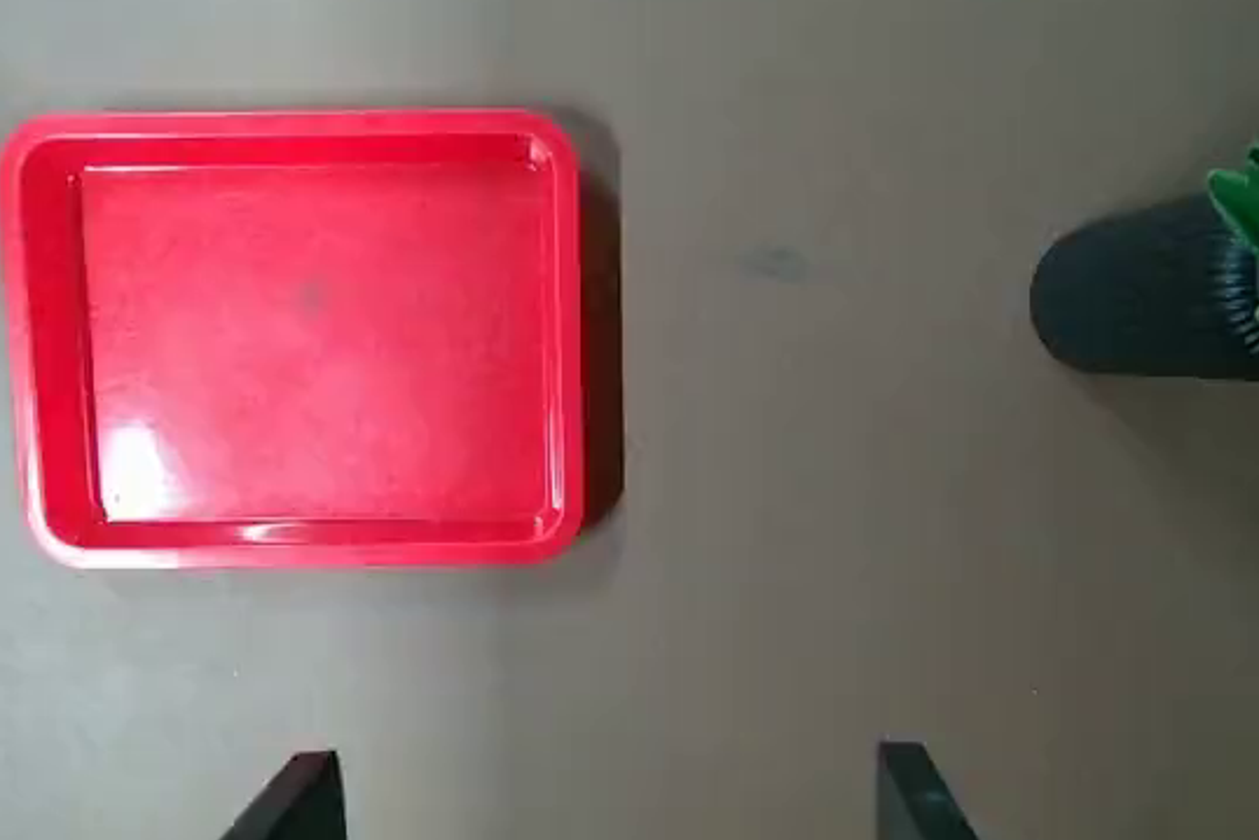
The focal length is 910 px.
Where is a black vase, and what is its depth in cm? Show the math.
Position in the image: (1157, 291)
Opposite edges: (1188, 375), (1198, 196)
Apparent span = √((1198 - 1188)² + (375 - 196)²) = 179 px
Actual span ≈ 8.4 cm
Distance = focal length · actual span / apparent span = 910 · 8.4 / 179 = 42.7 cm
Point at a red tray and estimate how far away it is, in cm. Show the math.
Position in the image: (298, 326)
Opposite edges: (9, 342), (578, 336)
Apparent span = √((578 - 9)² + (342 - 336)²) = 569 px
Actual span ≈ 33.2 cm
Distance = focal length · actual span / apparent span = 910 · 33.2 / 569 = 53.1 cm
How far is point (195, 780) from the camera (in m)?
0.58
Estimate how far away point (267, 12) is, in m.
0.54
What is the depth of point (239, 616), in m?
0.57
